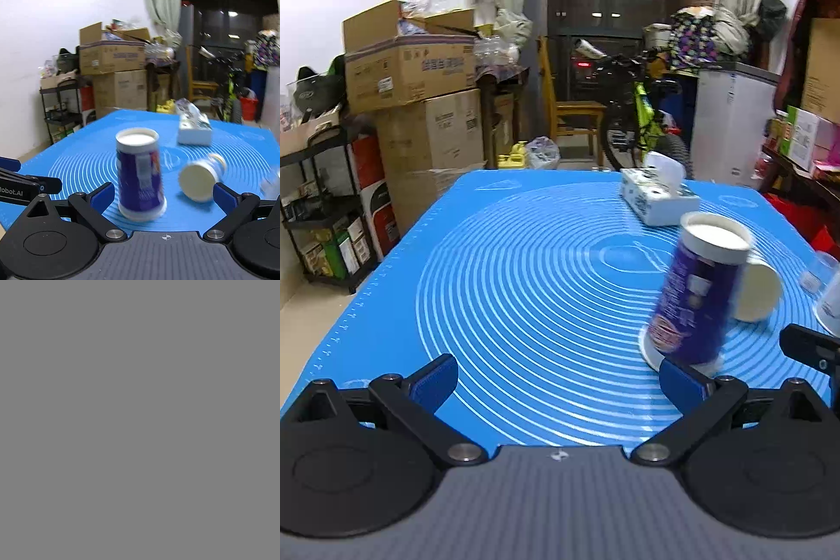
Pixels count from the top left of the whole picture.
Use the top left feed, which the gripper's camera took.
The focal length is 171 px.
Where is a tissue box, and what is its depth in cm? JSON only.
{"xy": [194, 131], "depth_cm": 45.0}
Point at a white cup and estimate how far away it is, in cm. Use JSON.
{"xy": [199, 181], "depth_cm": 26.8}
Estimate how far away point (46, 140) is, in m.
1.289
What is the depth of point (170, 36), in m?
1.724
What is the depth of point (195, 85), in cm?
207.8
